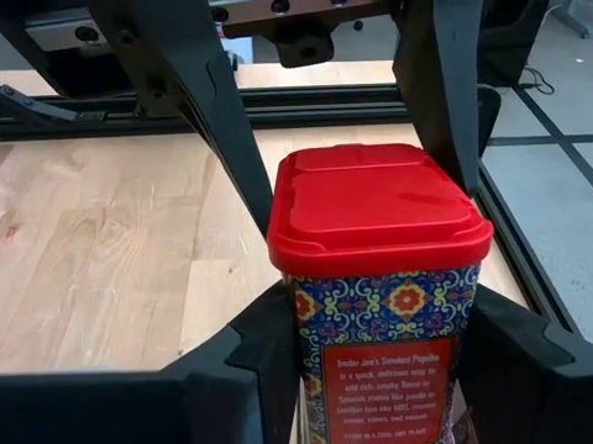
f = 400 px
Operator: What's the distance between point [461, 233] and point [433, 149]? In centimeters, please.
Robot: 5.5
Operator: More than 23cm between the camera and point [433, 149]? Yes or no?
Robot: no
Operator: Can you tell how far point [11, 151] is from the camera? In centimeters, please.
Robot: 51.7
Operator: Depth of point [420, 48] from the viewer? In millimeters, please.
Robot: 126
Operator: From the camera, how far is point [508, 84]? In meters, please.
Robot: 2.254
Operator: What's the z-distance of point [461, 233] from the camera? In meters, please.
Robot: 0.077
